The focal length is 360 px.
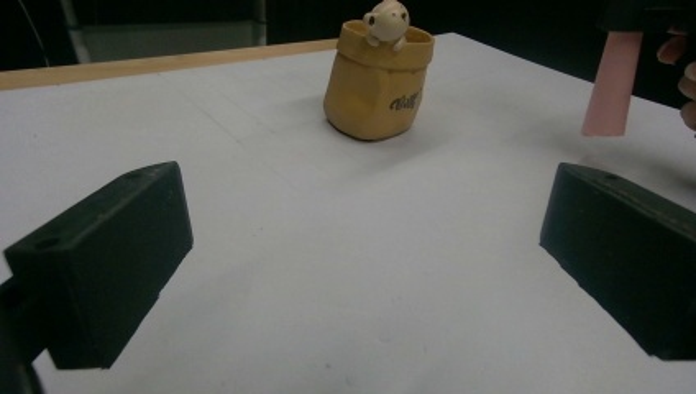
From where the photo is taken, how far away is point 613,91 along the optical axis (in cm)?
27.5

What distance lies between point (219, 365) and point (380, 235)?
10.6 cm

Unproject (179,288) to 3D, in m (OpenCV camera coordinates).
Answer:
(-0.074, 0.041, 0.157)

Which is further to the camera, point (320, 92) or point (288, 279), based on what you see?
point (320, 92)

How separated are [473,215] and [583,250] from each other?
0.527ft

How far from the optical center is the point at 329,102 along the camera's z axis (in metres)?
0.289

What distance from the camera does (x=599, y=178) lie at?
0.075 m

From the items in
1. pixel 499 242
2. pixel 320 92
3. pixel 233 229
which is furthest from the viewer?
pixel 320 92

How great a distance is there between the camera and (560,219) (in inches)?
3.19

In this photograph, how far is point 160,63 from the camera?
0.364 metres

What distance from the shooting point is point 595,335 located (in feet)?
0.558

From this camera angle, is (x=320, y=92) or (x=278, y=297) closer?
(x=278, y=297)

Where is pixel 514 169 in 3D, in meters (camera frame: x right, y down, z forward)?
(0.138, -0.022, 0.290)

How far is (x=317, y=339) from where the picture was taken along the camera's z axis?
14.9cm

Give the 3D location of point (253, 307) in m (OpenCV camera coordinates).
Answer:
(-0.041, 0.049, 0.155)

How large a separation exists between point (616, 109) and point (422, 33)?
0.541 ft

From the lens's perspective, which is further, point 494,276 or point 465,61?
point 465,61

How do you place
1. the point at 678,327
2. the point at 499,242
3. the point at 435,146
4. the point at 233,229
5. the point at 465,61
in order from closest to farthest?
the point at 678,327
the point at 233,229
the point at 499,242
the point at 435,146
the point at 465,61

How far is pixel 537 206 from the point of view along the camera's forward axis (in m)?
0.253

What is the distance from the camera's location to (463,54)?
0.559m

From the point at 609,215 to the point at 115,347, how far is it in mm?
96

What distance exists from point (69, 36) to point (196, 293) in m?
1.566

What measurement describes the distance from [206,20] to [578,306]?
69.63 inches
